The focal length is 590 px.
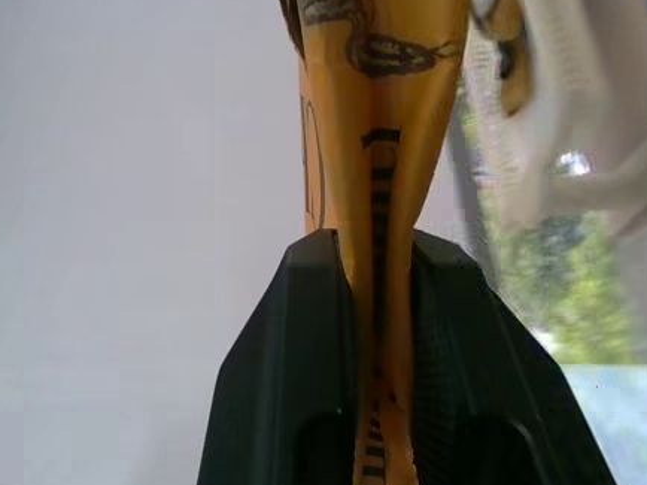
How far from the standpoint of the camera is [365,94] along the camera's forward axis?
6.8 cm

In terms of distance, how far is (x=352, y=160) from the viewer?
6.9 cm

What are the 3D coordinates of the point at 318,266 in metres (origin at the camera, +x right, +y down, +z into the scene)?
(-0.001, 0.003, 0.072)

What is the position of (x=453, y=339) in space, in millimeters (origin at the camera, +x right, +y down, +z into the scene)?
(14, 11, 66)

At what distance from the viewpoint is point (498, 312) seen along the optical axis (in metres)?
0.070

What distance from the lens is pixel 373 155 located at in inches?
2.76

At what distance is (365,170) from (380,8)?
0.061ft

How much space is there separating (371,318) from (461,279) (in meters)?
0.012

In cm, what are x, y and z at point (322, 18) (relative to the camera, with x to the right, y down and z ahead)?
(0.0, -2.5, 6.5)

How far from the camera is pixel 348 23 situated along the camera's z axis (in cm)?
6.5

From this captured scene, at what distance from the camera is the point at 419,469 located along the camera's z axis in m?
0.077

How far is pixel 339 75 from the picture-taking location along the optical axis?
0.066 m

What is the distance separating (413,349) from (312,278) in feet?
0.058

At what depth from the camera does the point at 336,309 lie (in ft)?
0.221

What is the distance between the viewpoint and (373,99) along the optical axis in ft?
0.224
